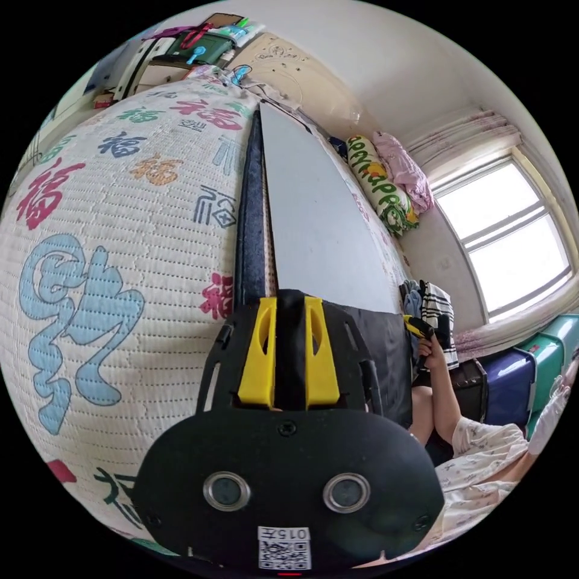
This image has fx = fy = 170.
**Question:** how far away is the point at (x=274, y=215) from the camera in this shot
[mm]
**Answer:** about 301 millimetres

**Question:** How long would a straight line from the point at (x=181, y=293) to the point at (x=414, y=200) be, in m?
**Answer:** about 2.086 metres

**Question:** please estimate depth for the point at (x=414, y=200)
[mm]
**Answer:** about 1331 millimetres

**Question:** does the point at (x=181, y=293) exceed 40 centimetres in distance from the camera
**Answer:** no

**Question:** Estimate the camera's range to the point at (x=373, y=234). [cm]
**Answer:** about 86.0 centimetres

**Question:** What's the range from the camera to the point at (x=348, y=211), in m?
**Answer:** about 0.623 metres

